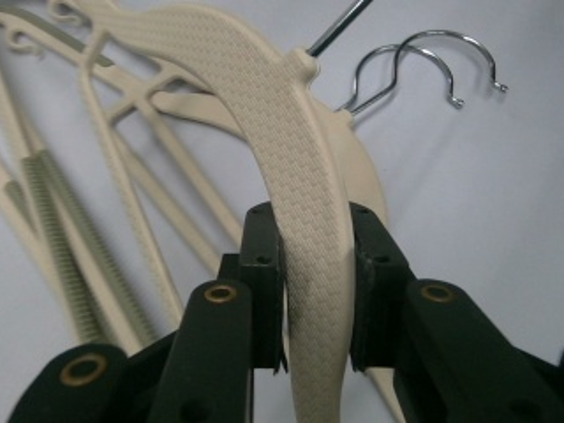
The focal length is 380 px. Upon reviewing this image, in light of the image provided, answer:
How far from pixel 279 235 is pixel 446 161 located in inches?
4.63

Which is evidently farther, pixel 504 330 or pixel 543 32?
pixel 543 32

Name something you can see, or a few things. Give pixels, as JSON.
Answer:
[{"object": "wire hooks", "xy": [434, 57]}, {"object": "top hanger", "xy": [282, 133]}]

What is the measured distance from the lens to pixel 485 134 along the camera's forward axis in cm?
17.9

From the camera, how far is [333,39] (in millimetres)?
204

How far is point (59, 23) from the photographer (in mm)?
215

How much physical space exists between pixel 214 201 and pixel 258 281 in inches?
3.92

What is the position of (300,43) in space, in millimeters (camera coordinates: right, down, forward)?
(10, -90, 204)

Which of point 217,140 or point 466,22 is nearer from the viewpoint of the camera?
point 217,140

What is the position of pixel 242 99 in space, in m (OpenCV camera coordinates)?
(-0.009, -0.024, 0.083)

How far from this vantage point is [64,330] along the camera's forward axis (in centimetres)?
15.0

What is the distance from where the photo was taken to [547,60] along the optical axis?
19.3cm

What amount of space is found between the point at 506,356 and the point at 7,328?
0.175 metres

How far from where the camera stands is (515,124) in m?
0.180

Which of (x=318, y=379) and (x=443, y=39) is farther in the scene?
(x=443, y=39)

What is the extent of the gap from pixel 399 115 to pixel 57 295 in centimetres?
17.3

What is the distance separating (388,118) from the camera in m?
0.184

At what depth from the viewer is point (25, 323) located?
0.152 m
